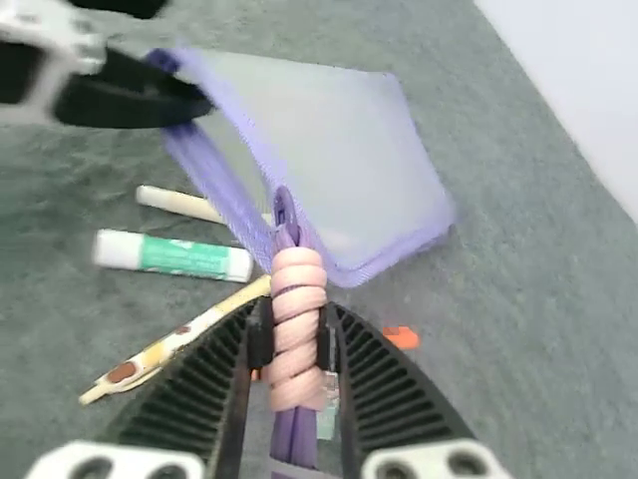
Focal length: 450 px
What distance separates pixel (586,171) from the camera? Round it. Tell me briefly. Around 0.46 metres.
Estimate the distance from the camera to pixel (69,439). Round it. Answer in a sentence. Its depth is about 0.22 metres.
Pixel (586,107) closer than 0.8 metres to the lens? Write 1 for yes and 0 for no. 1
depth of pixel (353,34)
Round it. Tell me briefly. Depth: 0.39 metres.
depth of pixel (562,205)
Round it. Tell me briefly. Around 0.43 metres.
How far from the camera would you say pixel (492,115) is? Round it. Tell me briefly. 0.43 metres from the camera.
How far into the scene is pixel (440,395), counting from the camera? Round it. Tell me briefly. 0.09 metres, roughly.
